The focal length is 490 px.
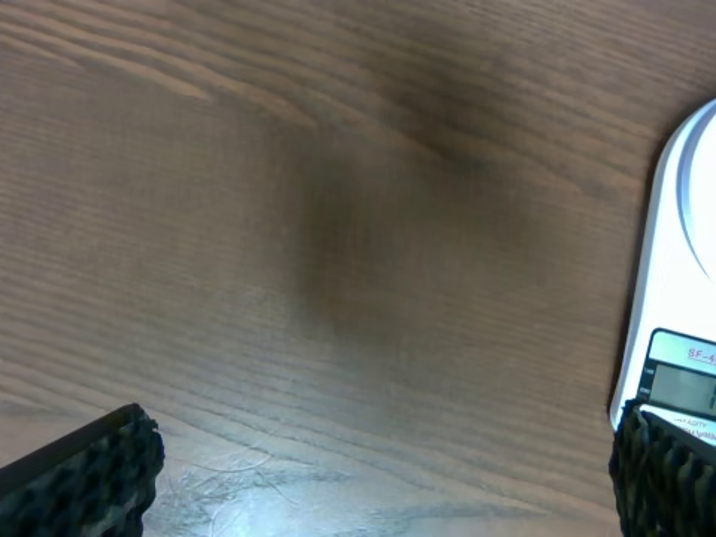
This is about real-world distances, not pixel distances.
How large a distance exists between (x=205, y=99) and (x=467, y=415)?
22.8 cm

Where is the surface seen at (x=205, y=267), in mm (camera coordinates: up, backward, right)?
(0, -264, -81)

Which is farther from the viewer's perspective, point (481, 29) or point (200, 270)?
point (481, 29)

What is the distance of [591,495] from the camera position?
25.2cm

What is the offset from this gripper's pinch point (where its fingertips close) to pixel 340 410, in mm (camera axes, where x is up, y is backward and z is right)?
(-41, -160, -14)

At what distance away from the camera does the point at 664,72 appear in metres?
0.292

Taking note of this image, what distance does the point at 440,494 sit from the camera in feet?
0.820

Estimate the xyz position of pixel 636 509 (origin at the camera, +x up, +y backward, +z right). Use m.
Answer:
(-0.045, -0.087, 0.052)

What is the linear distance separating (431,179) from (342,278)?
76mm

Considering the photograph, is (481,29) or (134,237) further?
(481,29)

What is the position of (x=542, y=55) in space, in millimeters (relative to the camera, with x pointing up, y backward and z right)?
(131, -291, 114)

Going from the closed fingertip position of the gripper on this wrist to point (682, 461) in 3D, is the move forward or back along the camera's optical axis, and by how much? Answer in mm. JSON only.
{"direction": "back", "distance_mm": 21}

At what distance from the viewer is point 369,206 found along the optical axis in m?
0.272

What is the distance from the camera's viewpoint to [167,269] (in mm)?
263

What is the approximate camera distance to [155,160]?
272 millimetres

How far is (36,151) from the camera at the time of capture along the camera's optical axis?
270mm

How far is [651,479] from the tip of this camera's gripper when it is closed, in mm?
49

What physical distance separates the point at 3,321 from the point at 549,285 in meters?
0.290

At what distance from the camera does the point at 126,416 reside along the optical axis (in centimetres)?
9.2

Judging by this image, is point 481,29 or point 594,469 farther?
point 481,29

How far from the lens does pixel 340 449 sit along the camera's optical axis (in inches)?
9.91

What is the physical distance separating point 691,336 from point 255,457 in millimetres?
237

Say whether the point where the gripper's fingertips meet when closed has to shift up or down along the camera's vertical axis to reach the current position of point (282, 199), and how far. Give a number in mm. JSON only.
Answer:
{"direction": "up", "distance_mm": 72}

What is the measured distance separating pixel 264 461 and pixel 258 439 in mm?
12

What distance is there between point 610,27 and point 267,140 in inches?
8.93
